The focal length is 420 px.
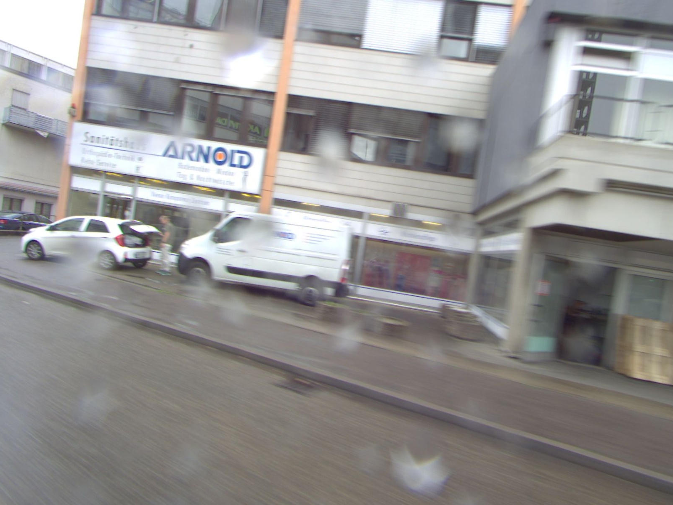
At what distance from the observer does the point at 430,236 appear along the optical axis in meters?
13.9

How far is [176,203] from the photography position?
1517 centimetres

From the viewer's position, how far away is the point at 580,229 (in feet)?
23.4

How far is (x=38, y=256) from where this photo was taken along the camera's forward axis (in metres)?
13.0

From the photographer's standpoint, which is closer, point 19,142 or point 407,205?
point 407,205

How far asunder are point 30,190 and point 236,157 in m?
25.8

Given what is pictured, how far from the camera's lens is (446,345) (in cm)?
861

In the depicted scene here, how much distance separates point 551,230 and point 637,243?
1.63m

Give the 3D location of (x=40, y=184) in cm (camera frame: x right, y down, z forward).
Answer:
(-2198, -481, 3246)

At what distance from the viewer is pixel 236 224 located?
460 inches

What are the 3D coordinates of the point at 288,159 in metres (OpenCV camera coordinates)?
(-1.63, -3.08, 14.61)

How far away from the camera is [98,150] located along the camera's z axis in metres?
15.3

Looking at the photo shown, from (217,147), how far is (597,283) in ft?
43.9

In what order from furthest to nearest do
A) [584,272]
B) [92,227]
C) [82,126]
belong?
[82,126] > [584,272] > [92,227]

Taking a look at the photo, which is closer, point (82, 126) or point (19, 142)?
point (82, 126)

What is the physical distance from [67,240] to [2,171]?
2418 cm

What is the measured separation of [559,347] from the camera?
34.4 ft

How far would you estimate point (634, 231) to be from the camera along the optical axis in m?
6.56

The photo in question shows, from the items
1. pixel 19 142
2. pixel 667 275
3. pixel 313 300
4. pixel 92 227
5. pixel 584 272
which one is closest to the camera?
pixel 667 275

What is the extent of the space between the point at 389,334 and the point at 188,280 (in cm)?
629

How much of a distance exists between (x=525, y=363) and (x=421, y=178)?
740 centimetres

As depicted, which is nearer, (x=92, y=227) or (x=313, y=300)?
(x=313, y=300)

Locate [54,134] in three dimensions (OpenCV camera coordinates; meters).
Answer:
(-20.24, -8.15, 31.45)
